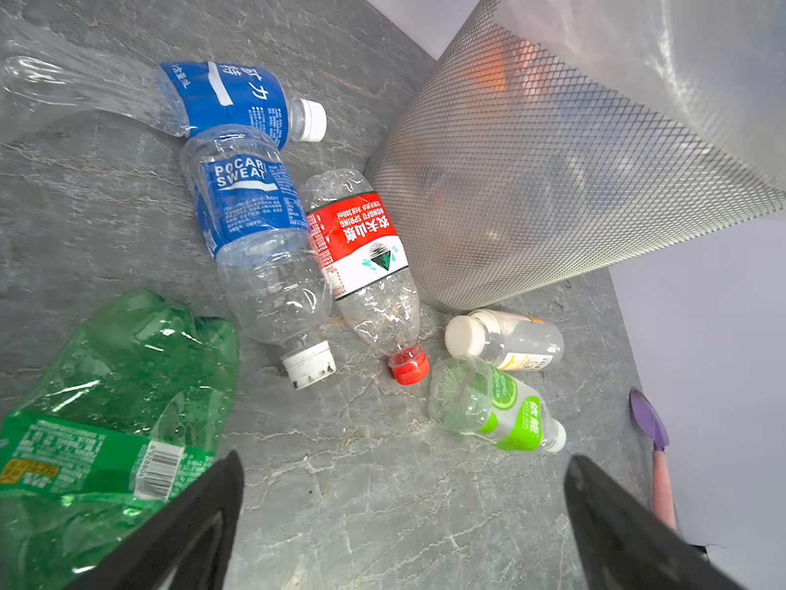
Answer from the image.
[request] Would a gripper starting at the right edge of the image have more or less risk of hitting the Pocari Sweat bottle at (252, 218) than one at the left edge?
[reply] less
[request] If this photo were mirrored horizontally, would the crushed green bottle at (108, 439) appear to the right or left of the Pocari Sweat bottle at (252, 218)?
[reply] right
